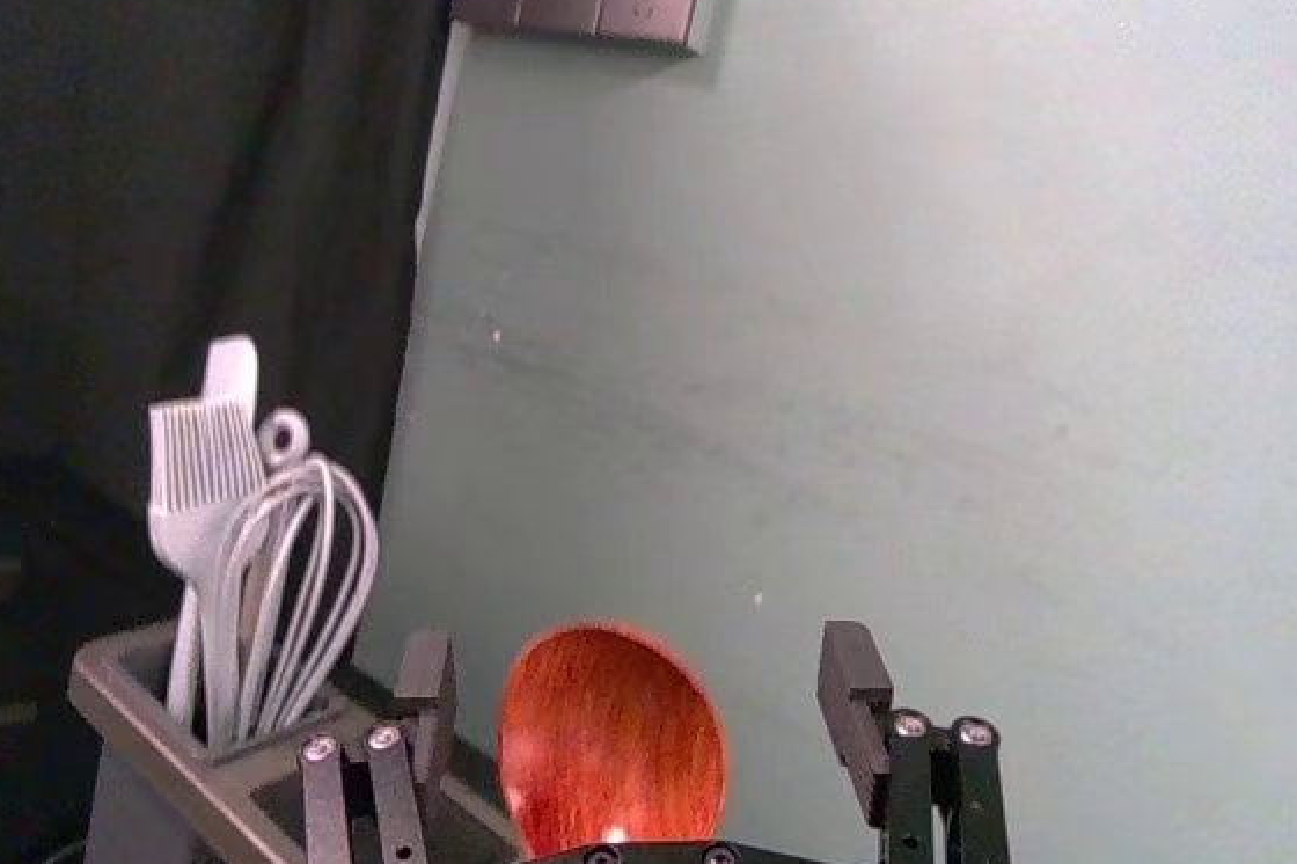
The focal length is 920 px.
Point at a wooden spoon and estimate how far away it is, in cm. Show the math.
Pixel: (610, 733)
Opposite edges: (499, 747), (720, 722)
Size in pixels = sqrt((720 - 499)**2 + (747 - 722)**2) = 222 px
Actual size ~ 5.8 cm
Distance from the camera = focal length * actual size / size in pixels = 920 * 5.8 / 222 = 24.0 cm
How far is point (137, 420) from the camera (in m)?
0.848
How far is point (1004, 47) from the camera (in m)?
0.658
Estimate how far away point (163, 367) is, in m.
0.850
